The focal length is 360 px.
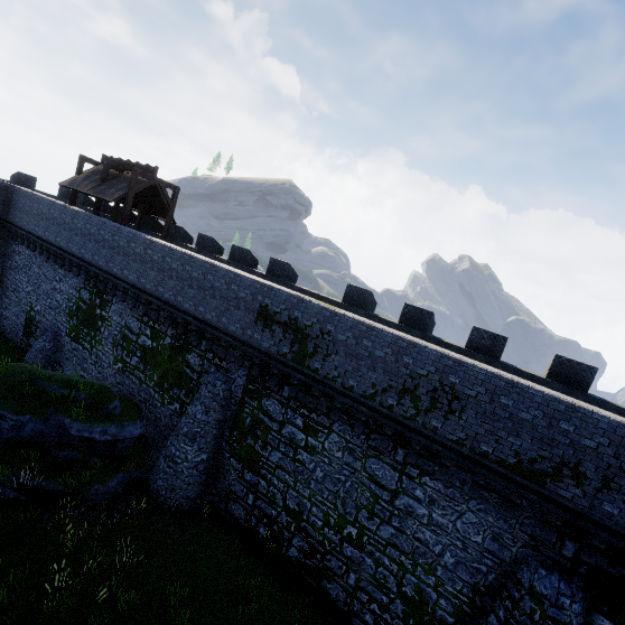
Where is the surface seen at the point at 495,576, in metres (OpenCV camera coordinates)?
(5.43, 7.82, 10.18)

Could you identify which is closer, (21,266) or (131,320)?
(131,320)

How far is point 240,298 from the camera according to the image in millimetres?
15163

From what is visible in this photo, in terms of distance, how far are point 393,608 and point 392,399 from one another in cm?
712

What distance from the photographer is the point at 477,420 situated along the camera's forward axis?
1027cm

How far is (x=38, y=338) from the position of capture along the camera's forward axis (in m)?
24.7

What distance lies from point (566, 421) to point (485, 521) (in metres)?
3.91

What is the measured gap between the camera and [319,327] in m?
13.1

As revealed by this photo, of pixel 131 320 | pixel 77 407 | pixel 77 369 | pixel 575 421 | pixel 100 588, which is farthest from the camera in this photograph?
pixel 77 369

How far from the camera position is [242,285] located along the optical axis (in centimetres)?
1514

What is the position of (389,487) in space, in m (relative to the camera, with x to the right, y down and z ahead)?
(2.63, 6.01, 11.95)

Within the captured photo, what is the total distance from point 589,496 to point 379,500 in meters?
6.06

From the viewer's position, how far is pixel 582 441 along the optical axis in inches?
354

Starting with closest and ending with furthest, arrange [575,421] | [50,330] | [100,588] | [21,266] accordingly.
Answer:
1. [575,421]
2. [100,588]
3. [50,330]
4. [21,266]

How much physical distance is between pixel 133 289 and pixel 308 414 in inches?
464

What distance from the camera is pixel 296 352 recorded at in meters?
13.6

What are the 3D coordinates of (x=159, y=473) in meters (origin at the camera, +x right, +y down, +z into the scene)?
(-6.53, 6.92, 15.20)

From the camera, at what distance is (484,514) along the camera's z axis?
411 inches

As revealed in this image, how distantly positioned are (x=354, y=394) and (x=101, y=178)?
68.0 ft

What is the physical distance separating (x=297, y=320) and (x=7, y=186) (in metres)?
26.7

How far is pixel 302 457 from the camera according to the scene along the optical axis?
13.7 metres

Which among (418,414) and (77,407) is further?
(77,407)
